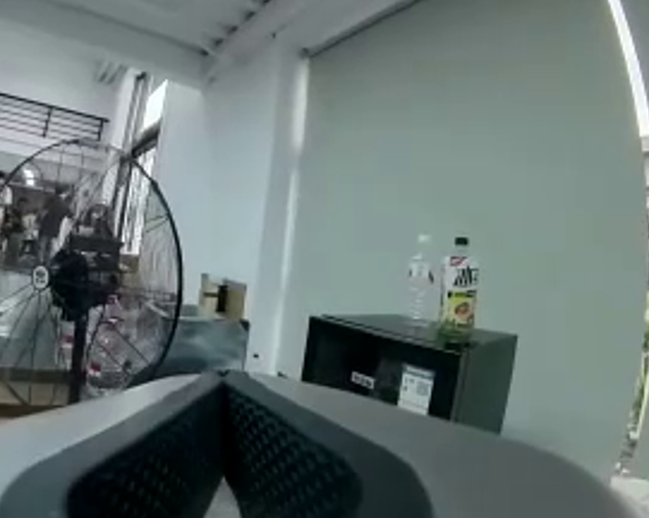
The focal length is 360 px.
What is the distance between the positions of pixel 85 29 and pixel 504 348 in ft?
10.795

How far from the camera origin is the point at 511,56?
1338mm

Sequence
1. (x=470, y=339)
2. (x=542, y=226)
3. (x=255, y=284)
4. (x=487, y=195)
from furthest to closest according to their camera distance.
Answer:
(x=255, y=284) > (x=487, y=195) > (x=542, y=226) > (x=470, y=339)

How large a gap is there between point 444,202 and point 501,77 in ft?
1.864

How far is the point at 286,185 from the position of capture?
2.228 metres

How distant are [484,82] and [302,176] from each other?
117.8 centimetres

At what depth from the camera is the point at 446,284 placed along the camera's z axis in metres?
0.901

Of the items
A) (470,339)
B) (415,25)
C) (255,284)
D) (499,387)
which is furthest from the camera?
(255,284)

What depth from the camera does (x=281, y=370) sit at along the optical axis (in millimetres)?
2241

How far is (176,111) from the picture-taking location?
352.5cm

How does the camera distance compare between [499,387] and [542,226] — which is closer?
[499,387]

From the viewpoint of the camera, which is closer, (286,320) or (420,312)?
(420,312)

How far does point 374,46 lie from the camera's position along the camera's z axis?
1.862m

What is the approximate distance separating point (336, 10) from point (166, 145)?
254.9 centimetres

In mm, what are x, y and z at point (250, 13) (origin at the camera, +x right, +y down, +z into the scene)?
(-479, -1829, 2306)

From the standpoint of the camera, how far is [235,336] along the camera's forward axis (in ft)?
6.754

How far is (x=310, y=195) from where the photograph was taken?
2.181 metres

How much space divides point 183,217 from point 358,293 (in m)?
1.914

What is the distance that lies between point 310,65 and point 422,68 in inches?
36.40

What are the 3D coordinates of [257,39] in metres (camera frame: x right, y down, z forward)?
(-0.432, -1.604, 2.344)

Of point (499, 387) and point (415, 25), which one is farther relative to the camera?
point (415, 25)

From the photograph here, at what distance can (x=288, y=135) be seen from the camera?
7.304 feet

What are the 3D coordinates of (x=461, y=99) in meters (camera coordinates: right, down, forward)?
(0.622, -0.667, 1.513)
